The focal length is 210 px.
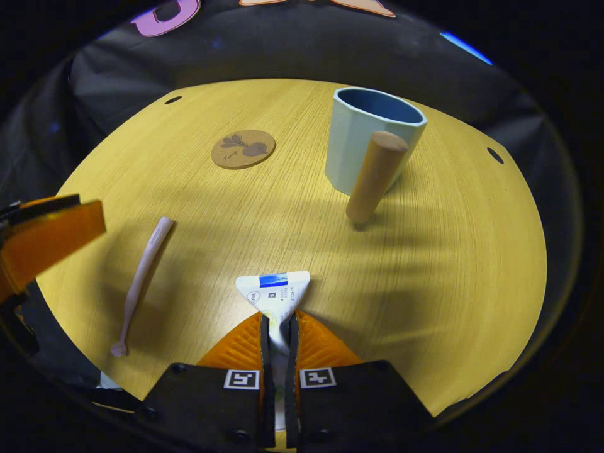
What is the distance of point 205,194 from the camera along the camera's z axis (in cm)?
19.3

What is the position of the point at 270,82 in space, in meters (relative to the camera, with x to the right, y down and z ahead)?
(-0.061, -0.399, 0.369)

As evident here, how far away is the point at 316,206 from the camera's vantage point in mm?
187

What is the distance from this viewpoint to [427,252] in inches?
6.52

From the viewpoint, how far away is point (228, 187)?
7.78 inches

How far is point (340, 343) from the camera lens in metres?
0.092

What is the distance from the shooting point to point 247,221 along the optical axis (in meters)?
0.178

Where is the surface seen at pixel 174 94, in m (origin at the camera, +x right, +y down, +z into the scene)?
(-0.372, -0.475, 0.395)

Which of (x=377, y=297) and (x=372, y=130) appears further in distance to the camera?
(x=377, y=297)

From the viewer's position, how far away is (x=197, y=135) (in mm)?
250

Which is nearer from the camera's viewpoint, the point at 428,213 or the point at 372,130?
the point at 372,130

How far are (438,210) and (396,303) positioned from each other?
0.421 feet

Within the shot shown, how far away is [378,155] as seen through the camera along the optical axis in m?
0.097

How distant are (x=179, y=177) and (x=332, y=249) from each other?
7.82 inches

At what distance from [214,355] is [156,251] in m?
0.133

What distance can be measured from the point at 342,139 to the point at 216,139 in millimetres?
191

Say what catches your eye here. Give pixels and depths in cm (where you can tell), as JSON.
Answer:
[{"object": "round yellow wooden desktop", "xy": [441, 263], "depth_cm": 16.0}, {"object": "blue band", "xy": [274, 280]}, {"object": "straight wooden handle", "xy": [377, 178], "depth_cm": 11.1}, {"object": "dark plant motif", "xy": [247, 150], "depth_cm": 22.3}]

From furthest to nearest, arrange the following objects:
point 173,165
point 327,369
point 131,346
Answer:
point 173,165
point 131,346
point 327,369
